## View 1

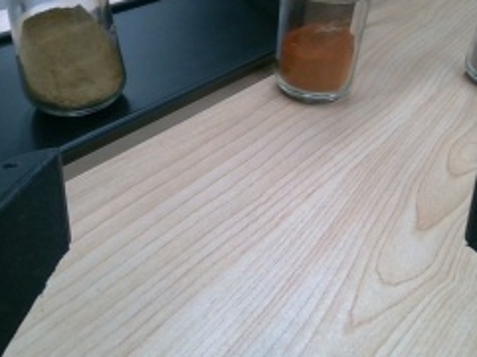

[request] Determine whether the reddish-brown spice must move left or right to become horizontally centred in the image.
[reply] left
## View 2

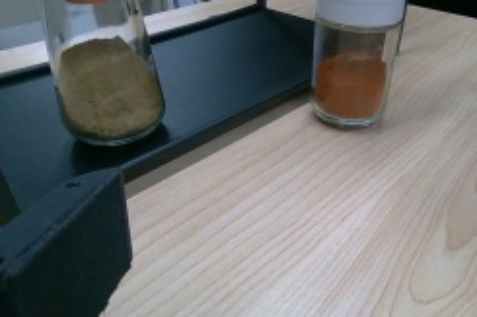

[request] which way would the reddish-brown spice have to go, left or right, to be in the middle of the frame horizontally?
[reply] left
